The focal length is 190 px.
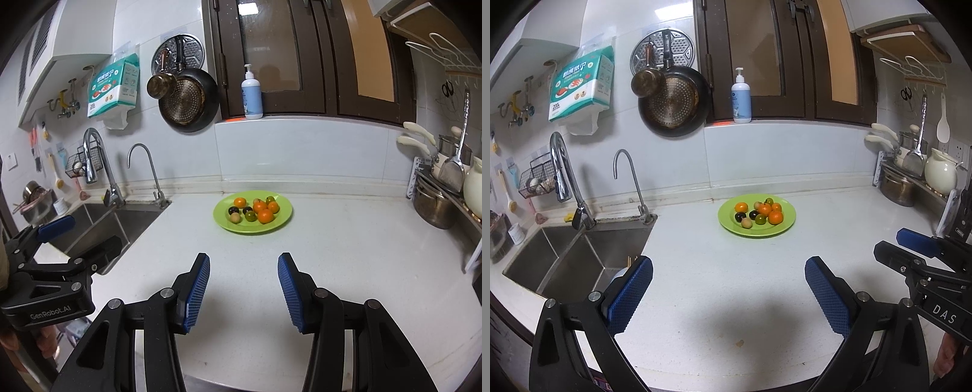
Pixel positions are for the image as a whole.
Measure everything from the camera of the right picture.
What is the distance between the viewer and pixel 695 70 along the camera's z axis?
0.42 m

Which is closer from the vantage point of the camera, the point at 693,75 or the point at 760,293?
the point at 760,293

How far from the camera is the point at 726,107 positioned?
562 millimetres

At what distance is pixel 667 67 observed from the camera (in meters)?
0.40

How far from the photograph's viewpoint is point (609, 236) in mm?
551

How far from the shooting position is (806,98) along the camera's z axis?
0.55 m

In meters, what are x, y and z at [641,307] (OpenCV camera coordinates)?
(-0.164, 0.194, 0.282)

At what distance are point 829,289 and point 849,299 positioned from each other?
1.4 cm

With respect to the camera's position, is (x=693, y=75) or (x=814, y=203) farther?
(x=814, y=203)

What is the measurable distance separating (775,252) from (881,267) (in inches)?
10.35

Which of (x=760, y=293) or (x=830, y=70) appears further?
(x=830, y=70)

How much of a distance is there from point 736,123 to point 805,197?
0.34m

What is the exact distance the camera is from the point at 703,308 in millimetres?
285

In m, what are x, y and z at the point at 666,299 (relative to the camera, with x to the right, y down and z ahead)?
(-0.119, 0.178, 0.302)

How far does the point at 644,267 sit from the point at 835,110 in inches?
30.72

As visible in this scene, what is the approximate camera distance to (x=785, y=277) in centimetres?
33.0

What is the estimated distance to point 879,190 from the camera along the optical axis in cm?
60.9
